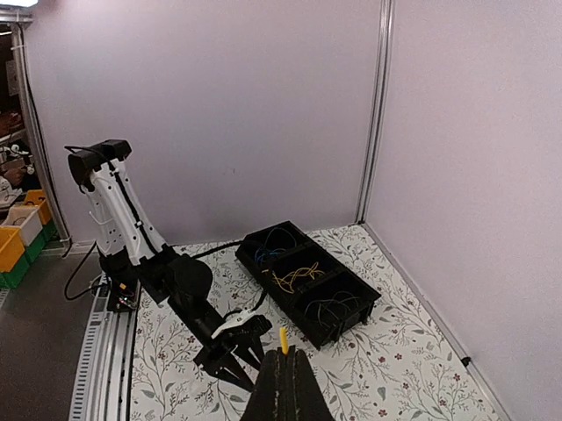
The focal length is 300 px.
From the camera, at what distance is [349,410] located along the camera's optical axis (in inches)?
18.20

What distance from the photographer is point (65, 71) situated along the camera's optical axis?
59.1cm

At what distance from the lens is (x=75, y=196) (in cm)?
77.2

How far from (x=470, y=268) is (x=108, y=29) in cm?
103.8

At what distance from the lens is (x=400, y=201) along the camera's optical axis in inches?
32.38

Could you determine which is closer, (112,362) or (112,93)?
(112,362)

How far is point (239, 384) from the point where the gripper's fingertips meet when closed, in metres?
0.38

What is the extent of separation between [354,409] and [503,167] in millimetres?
540

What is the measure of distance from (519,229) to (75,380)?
0.93 metres

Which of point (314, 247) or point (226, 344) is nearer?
point (226, 344)

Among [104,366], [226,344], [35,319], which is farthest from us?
[35,319]

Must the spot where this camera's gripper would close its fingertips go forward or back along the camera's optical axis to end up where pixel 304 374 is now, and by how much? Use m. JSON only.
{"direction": "back", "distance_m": 0.018}

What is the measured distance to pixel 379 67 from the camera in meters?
0.79

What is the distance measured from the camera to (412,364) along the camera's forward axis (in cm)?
54.2

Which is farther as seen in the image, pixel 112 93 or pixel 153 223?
pixel 153 223

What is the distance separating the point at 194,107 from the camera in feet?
2.45

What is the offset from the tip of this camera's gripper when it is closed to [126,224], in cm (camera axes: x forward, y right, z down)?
(34.9, -25.6, -2.7)

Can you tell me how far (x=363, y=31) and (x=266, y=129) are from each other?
1.339 feet

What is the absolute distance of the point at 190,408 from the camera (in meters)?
0.46

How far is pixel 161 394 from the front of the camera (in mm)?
473

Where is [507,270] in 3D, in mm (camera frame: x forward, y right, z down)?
(463, 439, 122)

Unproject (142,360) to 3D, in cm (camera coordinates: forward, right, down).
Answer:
(53.1, -29.6, 32.4)

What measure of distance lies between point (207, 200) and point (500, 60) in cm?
84.2

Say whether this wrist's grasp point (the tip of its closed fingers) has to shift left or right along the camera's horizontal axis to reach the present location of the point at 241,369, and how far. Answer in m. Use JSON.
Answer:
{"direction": "left", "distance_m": 0.062}

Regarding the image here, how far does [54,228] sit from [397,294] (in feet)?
3.78

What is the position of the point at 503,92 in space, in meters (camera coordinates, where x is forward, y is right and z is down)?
(0.426, 0.416, -0.218)

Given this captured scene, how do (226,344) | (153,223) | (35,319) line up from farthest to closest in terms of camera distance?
(153,223) > (35,319) > (226,344)
